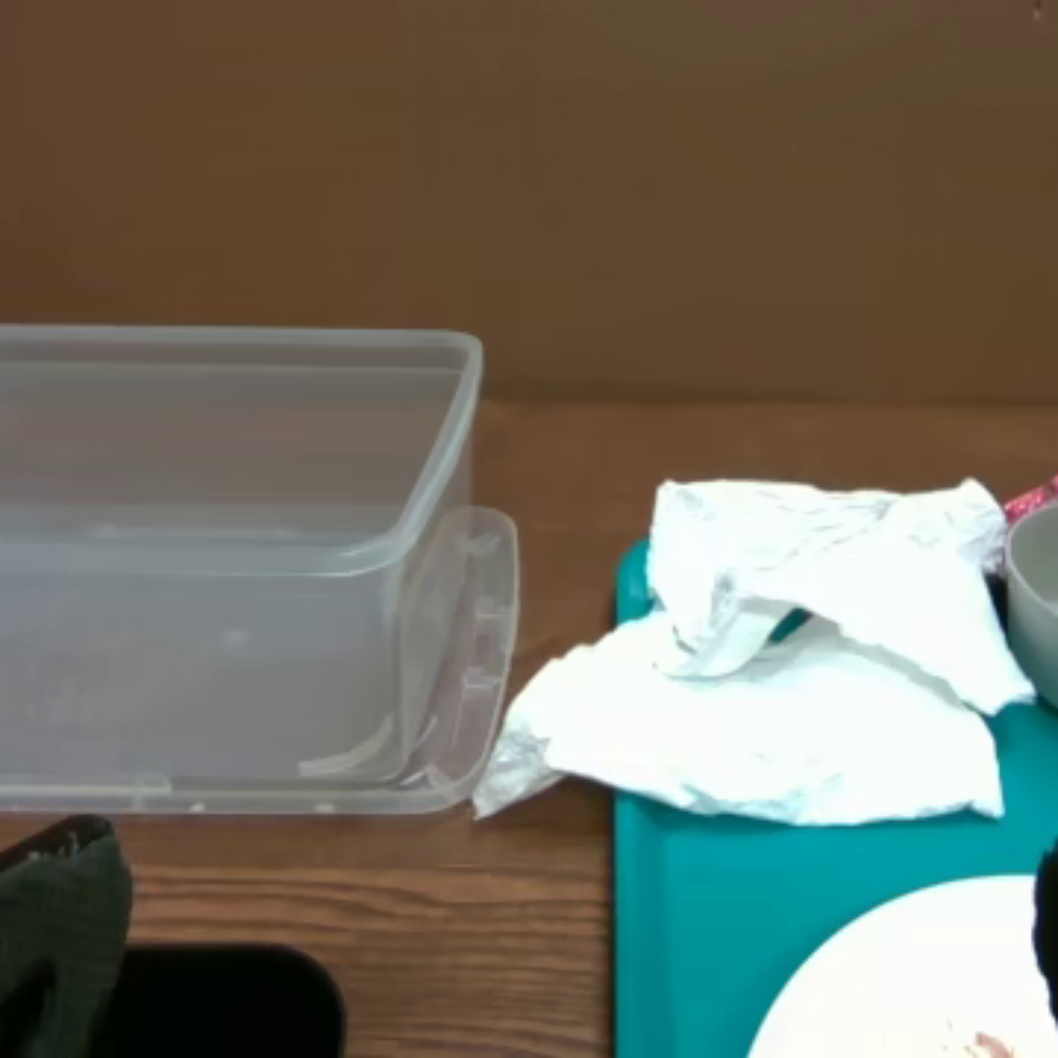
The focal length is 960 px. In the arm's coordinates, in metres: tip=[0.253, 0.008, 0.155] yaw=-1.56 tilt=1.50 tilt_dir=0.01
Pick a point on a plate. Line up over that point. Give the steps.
Plate: pixel (921, 980)
Going straight down, the gripper lands: below the picture
Offset right in the picture ≈ 0.087 m
Offset up in the picture ≈ 0.088 m
Picture right, in the arm's axes = (cos(yaw), sin(yaw)) = (cos(-1.56), sin(-1.56)) = (0.011, -1.000)
Picture up, in the arm's axes = (-sin(yaw), cos(yaw)) = (1.000, 0.011)
Move = offset right · picture right + offset up · picture up = 0.087 · (0.011, -1.000) + 0.088 · (1.000, 0.011) = (0.089, -0.086) m
Goal = tip + move = (0.253, 0.008) + (0.089, -0.086) = (0.342, -0.078) m
Length of the move = √(0.089² + (-0.086)²) = 0.124 m
Already lined up (within 0.02 m)? 0.124 ≥ 0.02, so no
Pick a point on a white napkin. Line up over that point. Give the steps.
White napkin: pixel (809, 730)
Going straight down, the gripper lands: below the picture
Offset right in the picture ≈ 0.074 m
Offset up in the picture ≈ 0.175 m
Picture right, in the arm's axes = (cos(yaw), sin(yaw)) = (cos(-1.56), sin(-1.56)) = (0.011, -1.000)
Picture up, in the arm's axes = (-sin(yaw), cos(yaw)) = (1.000, 0.011)
Move = offset right · picture right + offset up · picture up = 0.074 · (0.011, -1.000) + 0.175 · (1.000, 0.011) = (0.176, -0.072) m
Goal = tip + move = (0.253, 0.008) + (0.176, -0.072) = (0.429, -0.064) m
Length of the move = √(0.176² + (-0.072)²) = 0.190 m
Already lined up (within 0.02 m)? 0.190 ≥ 0.02, so no
